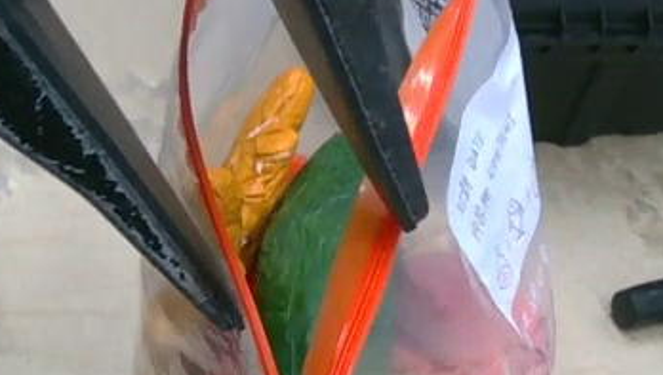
- depth from camera for the spot at <138, 98>
Report lengths in centimeters. Leave out the unit.
= 51.0
- checking depth order, the spot at <294, 124> or the spot at <40, 261> nearer the camera?
= spot at <294, 124>
- the spot at <149, 86> vs the spot at <341, 71>, which is further away
= spot at <149, 86>
- depth of the spot at <343, 259>
Report lengths in centimeters. Leave out the unit.
= 15.1
- Estimate how far from the lens the spot at <353, 238> is. Report lengths in centimeters. Leave out the unit.
= 15.4
